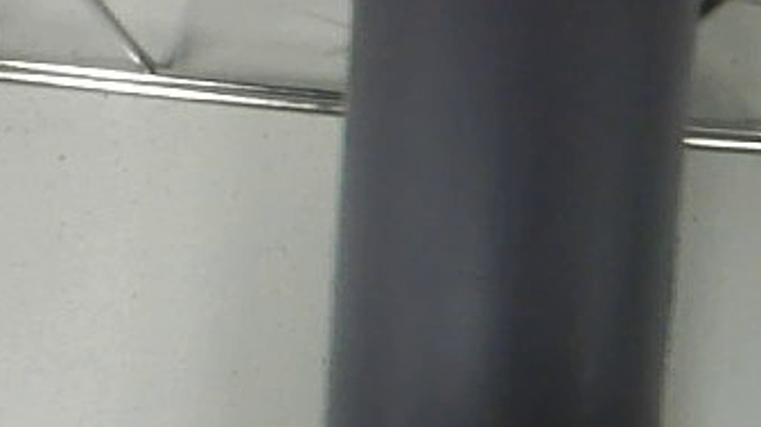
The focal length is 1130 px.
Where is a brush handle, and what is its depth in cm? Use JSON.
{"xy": [511, 190], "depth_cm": 10.3}
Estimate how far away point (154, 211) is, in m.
0.205
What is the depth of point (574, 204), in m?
0.105
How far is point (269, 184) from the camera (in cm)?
20.7
